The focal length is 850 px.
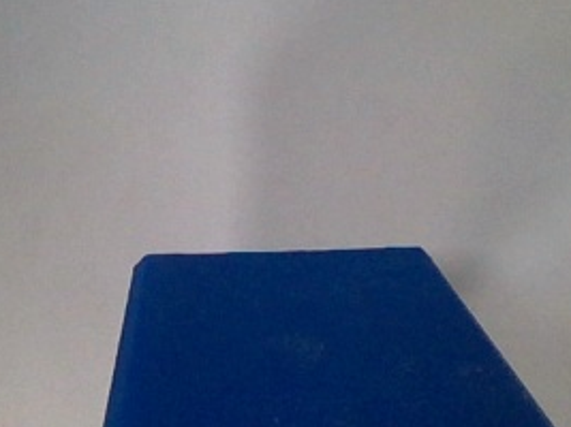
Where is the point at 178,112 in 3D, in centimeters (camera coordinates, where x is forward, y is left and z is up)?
(16.0, 2.0, 1.9)

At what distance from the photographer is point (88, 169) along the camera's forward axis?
6.29 inches

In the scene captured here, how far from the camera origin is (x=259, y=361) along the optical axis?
87 mm

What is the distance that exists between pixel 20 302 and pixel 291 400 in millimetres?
98

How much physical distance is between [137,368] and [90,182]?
81 mm

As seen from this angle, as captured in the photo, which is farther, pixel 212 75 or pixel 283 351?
pixel 212 75

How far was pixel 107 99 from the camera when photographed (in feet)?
0.52

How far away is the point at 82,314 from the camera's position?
0.17m

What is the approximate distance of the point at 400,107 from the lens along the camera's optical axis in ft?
0.54

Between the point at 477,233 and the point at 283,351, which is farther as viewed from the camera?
the point at 477,233

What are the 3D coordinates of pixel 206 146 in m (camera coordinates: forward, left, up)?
(0.162, 0.015, 0.013)

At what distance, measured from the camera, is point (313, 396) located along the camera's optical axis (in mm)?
82

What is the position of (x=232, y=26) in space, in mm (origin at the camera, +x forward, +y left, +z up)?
(159, 10, 34)

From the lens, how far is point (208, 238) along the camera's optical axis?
0.542 ft

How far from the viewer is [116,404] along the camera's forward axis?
0.263 feet

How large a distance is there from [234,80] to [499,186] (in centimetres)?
5.6

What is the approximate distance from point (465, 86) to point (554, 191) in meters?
0.03

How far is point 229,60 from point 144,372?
0.285 ft

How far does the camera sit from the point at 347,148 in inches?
6.52

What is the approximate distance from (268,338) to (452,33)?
92 millimetres
